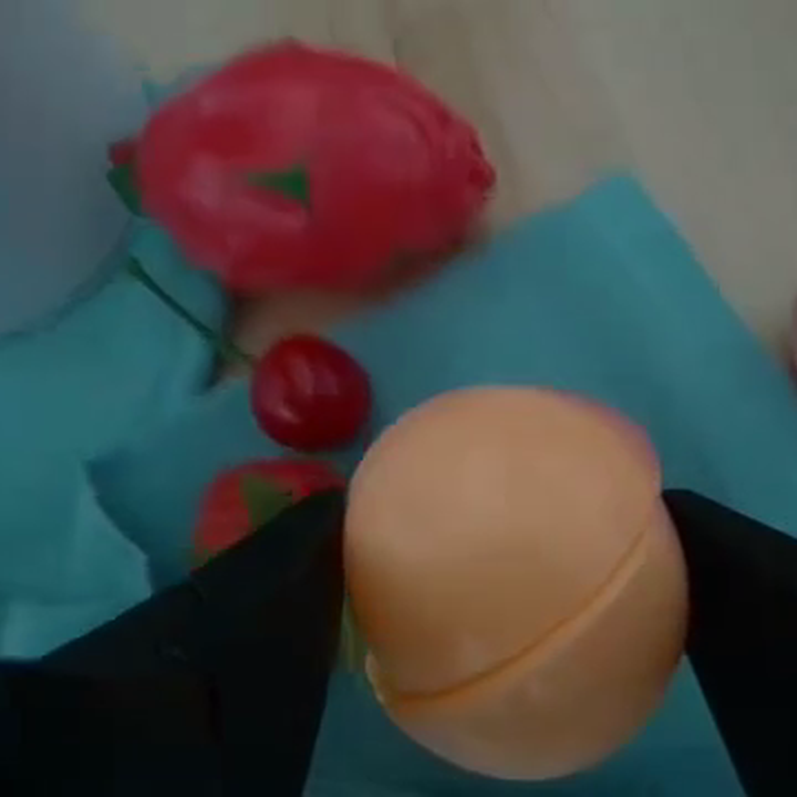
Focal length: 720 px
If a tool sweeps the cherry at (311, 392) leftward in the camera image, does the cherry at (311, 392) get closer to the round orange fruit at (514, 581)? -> No.
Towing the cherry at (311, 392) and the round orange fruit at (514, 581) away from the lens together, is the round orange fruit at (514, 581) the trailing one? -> Yes.
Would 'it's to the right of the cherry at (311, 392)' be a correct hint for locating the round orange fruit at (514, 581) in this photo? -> Yes.
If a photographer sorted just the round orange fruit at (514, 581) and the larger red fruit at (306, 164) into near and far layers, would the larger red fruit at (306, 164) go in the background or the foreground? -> The background.
